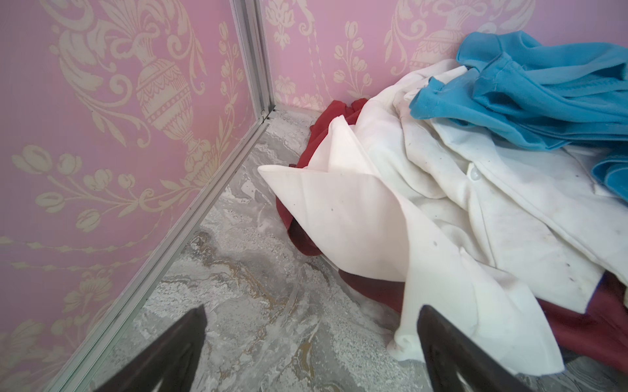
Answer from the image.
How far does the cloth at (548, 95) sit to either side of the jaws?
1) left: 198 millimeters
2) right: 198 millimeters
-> 2) right: 198 millimeters
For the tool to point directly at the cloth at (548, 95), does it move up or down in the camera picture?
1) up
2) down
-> 1) up
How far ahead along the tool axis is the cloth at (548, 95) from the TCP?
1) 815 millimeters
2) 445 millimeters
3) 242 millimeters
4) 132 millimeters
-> 4) 132 millimeters
